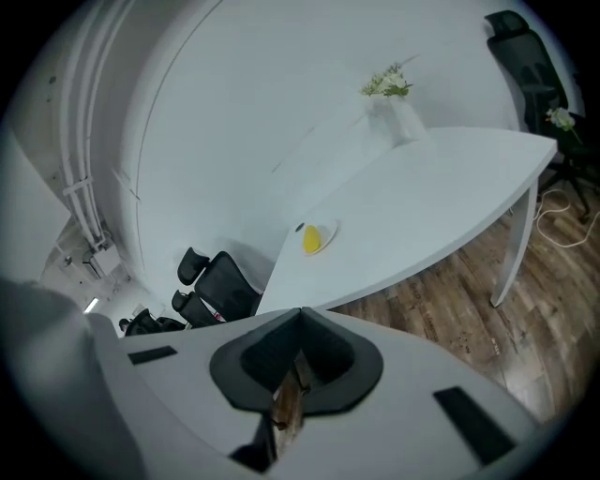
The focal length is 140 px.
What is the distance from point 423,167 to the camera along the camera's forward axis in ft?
1.000

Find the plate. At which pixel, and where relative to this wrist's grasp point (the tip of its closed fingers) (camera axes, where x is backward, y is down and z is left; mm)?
(326, 232), offset (-380, -73, -93)

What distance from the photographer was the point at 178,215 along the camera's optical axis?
1.060 m

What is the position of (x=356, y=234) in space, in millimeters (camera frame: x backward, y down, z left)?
(-350, -10, -141)

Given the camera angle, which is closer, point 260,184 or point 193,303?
point 260,184

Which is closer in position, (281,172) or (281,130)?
(281,130)

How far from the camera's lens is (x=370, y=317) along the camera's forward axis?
90.3 centimetres

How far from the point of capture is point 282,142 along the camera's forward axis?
0.651 m

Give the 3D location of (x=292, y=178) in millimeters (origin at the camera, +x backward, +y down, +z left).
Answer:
(-755, -335, 50)

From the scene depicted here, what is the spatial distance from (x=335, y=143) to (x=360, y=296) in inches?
27.29

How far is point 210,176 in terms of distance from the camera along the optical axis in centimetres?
81.5

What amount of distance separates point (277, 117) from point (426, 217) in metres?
0.763

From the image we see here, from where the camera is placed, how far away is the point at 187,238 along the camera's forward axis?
1212 mm

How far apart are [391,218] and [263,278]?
4.130 feet

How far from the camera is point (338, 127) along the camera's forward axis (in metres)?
0.572

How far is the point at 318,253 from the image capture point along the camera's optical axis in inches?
17.05

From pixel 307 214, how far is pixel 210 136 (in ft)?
2.541

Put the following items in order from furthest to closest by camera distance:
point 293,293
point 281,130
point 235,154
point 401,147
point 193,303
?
point 193,303 > point 235,154 > point 281,130 > point 401,147 > point 293,293
